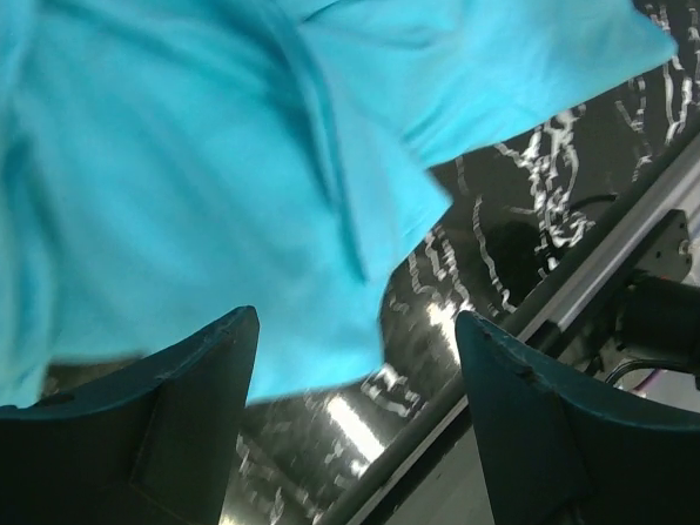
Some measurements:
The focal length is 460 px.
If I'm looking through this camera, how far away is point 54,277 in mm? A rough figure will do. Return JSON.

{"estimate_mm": 167}

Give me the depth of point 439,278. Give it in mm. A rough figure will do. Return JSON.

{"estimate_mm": 266}

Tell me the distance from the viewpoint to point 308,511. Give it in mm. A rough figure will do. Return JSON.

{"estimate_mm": 250}

